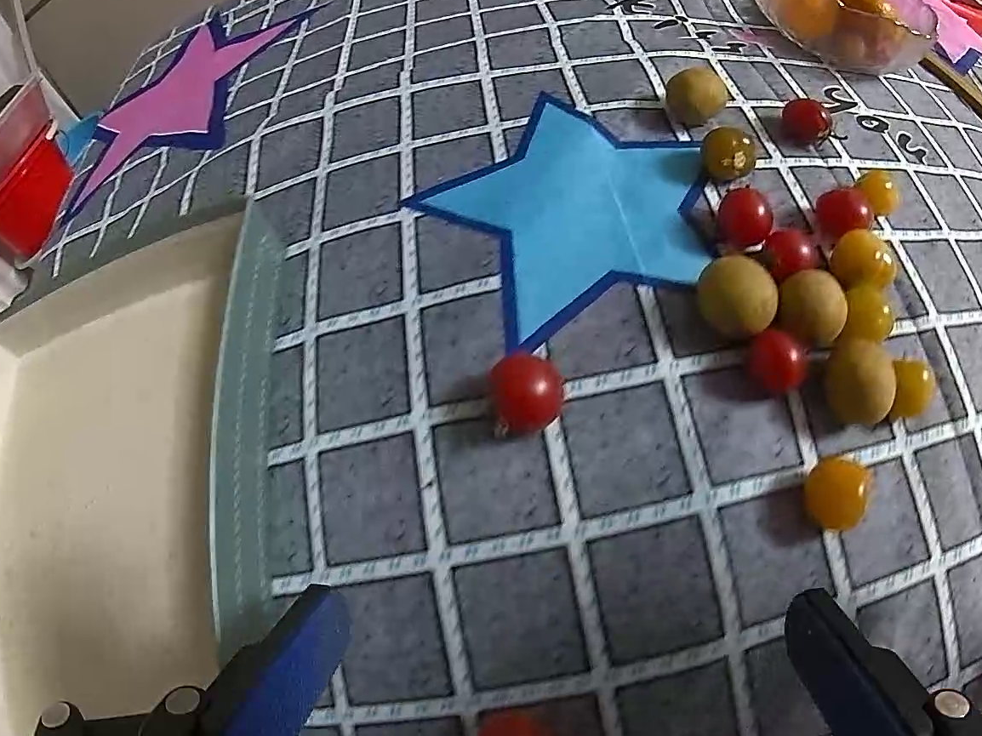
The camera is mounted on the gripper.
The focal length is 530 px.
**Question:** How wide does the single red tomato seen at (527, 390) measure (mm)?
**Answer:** around 21 mm

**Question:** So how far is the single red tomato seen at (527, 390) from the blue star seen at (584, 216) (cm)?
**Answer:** around 8.1 cm

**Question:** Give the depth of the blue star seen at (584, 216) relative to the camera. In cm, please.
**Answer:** around 18.0 cm

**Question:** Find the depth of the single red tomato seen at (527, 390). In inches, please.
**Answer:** around 5.6 in

